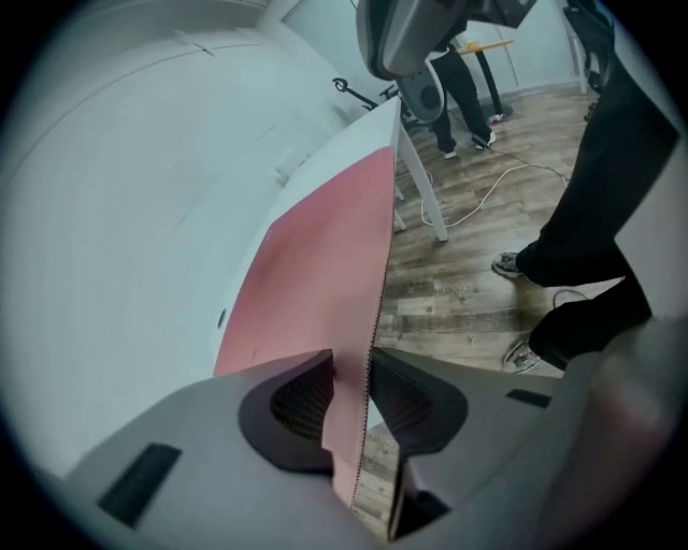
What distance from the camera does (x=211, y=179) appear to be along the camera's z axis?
60.5 centimetres

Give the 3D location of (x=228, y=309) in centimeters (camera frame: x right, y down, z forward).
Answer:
(-33.9, 10.8, 40.8)

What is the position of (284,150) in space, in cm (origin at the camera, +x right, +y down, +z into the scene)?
(-42.8, -86.5, 94.8)

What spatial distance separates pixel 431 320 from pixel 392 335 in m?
0.228

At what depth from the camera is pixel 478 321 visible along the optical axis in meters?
0.605

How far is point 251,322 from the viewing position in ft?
0.758

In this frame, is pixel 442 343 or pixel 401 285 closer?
pixel 442 343

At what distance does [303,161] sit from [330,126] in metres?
0.883

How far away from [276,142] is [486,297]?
5.177 feet

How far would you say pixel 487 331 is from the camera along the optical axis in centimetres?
56.1

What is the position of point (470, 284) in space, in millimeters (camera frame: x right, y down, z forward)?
(635, 57, 702)

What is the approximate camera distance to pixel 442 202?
1014mm

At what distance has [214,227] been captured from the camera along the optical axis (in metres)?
0.613

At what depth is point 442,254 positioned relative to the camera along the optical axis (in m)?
0.873

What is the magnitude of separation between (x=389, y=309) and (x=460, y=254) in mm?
525

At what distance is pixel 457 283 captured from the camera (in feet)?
2.460

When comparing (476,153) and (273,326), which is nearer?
(273,326)

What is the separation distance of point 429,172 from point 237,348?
1.717 meters

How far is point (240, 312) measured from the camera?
293 millimetres

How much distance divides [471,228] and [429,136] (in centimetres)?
156.7

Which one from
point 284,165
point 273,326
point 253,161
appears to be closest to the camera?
point 273,326

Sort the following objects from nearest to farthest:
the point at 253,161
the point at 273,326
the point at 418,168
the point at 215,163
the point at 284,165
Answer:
the point at 273,326 < the point at 418,168 < the point at 215,163 < the point at 253,161 < the point at 284,165
